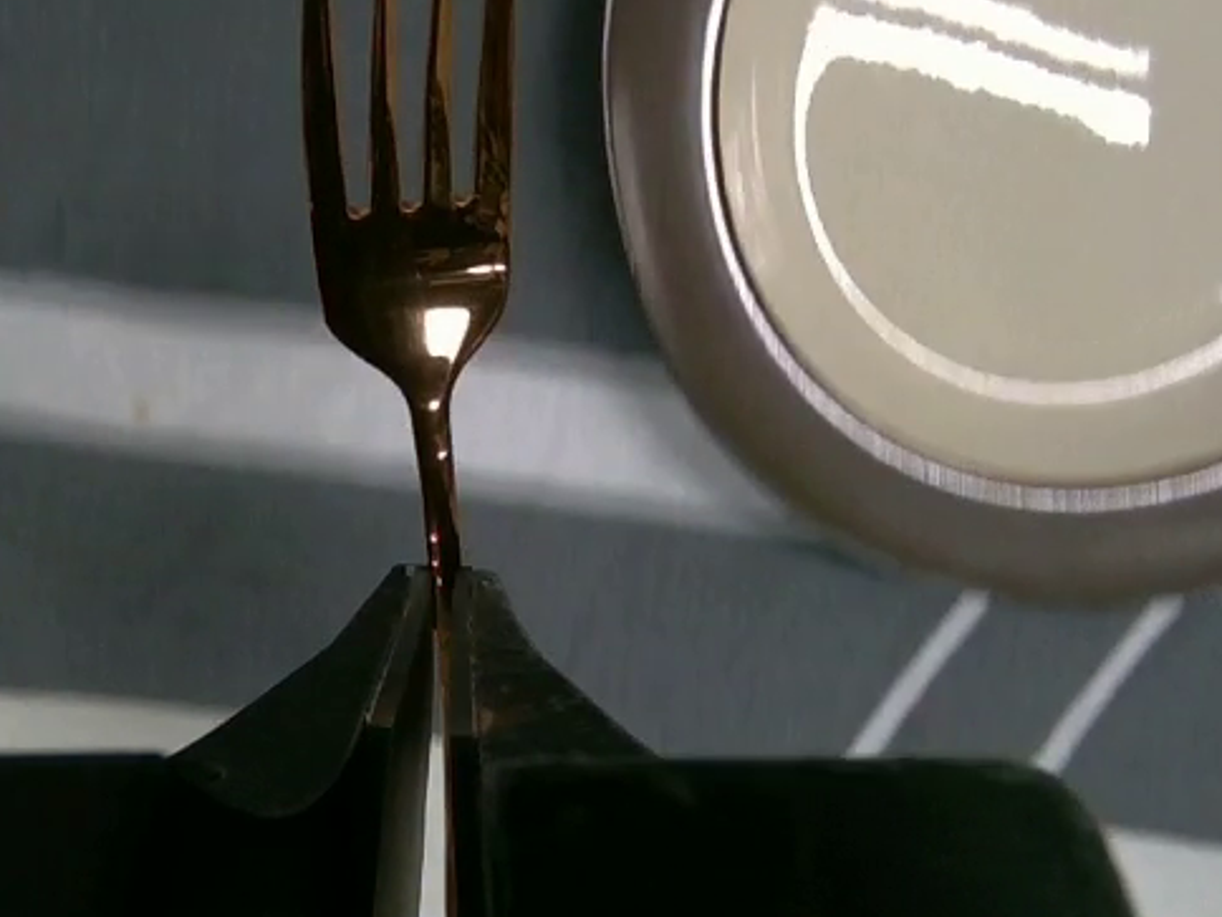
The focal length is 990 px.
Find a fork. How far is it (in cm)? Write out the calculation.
Location: (412, 274)
Endpoints: (319, 286), (506, 286)
Apparent size = 506 - 319 = 187 px
Actual size ≈ 2.4 cm
Distance = focal length × actual size / apparent size = 990 × 2.4 / 187 = 12.7 cm
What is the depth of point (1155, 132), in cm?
20.8
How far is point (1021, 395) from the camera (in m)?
0.222
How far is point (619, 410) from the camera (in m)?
0.231
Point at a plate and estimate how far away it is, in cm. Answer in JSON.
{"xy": [945, 112], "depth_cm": 20.7}
